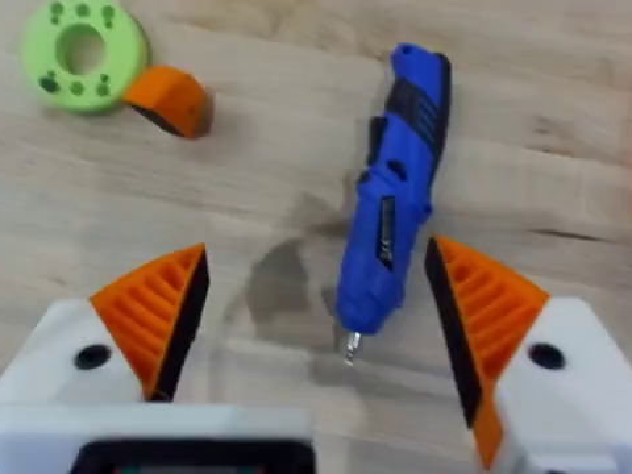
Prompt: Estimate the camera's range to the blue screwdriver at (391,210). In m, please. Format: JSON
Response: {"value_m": 0.325}

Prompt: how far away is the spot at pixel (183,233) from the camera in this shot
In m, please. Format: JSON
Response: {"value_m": 0.369}

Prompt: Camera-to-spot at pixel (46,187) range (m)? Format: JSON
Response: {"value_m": 0.370}

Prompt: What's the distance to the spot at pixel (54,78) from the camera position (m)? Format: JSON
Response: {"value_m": 0.349}

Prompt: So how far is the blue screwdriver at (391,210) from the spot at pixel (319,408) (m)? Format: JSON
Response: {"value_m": 0.162}

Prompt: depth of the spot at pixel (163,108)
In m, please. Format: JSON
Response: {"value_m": 0.295}

